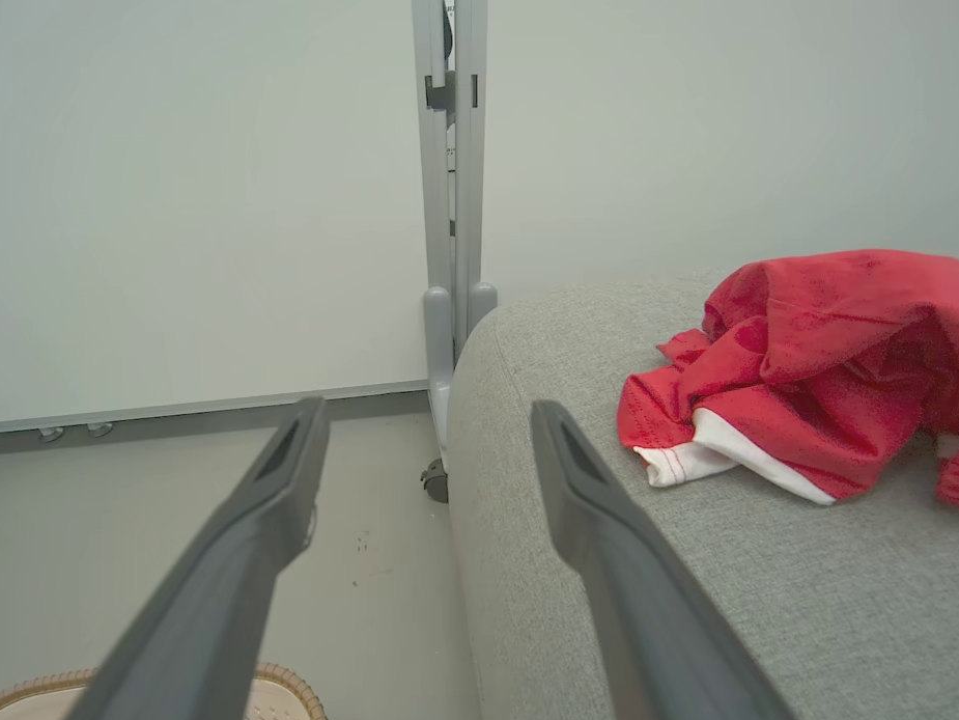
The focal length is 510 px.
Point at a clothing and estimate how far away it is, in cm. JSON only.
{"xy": [854, 349], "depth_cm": 20.3}
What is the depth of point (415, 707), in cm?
49.0
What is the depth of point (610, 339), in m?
0.361
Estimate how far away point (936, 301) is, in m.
0.179
